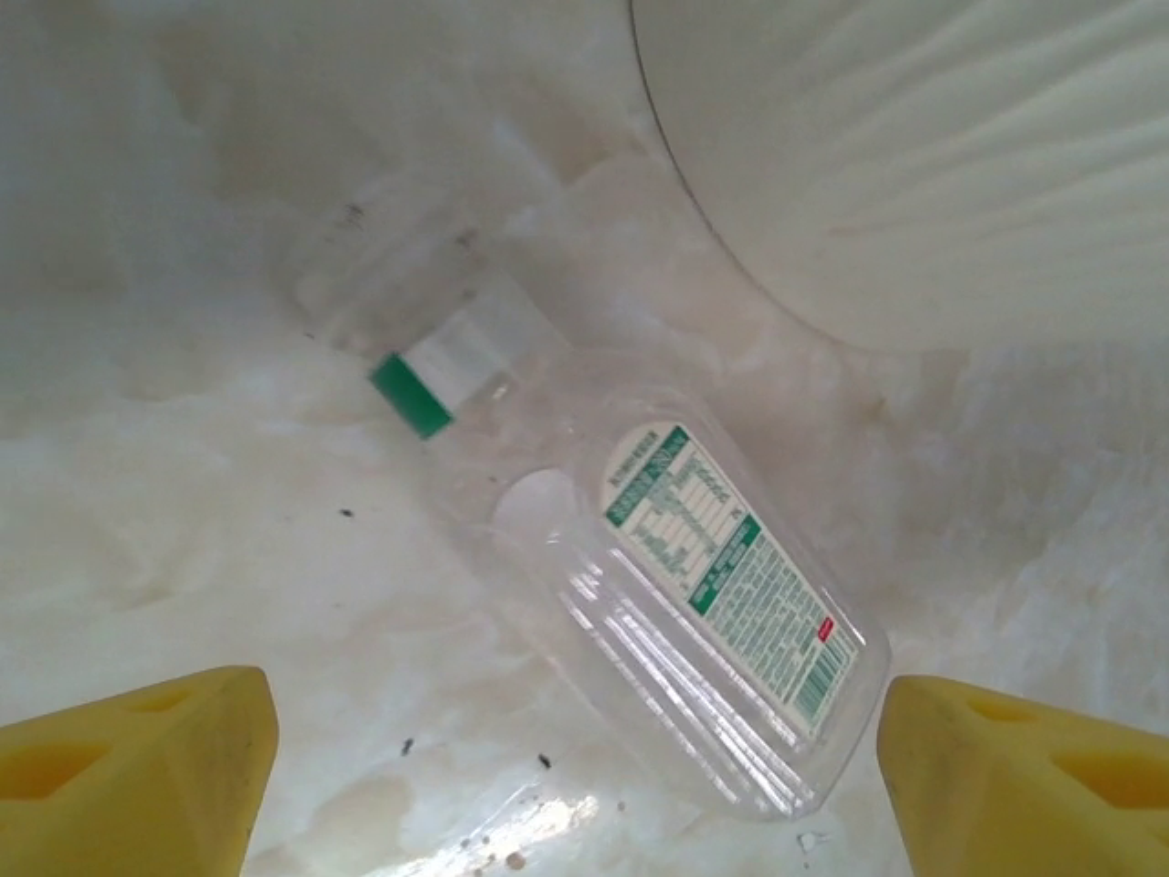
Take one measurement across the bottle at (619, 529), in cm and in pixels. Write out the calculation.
Real span ~ 16.5 cm
Edges: (399, 246), (824, 793)
Apparent span = sqrt((824 - 399)**2 + (793 - 246)**2) = 693 px
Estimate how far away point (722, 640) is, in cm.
15.0
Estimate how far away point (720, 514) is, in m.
0.15
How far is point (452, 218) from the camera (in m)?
0.19
